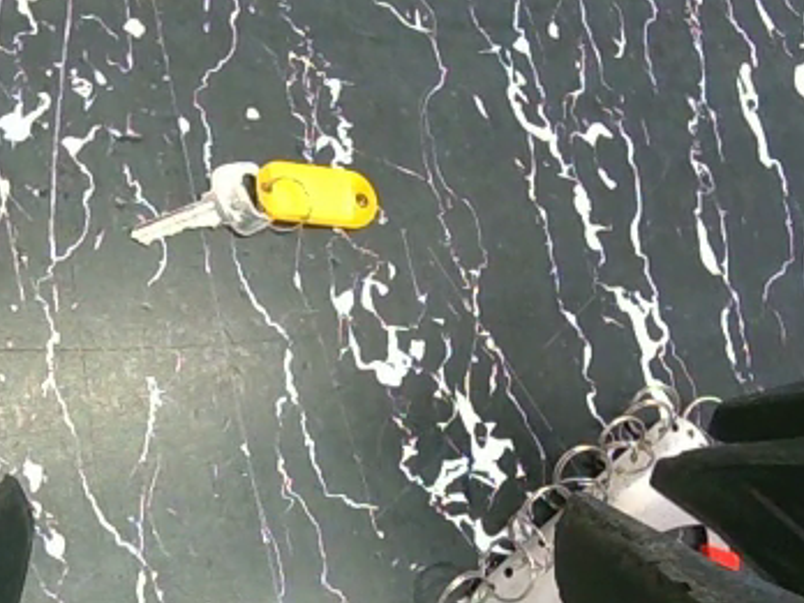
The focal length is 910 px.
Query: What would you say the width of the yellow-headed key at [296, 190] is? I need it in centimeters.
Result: Approximately 2.1cm.
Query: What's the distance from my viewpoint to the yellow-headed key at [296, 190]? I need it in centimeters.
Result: Approximately 31.8cm.
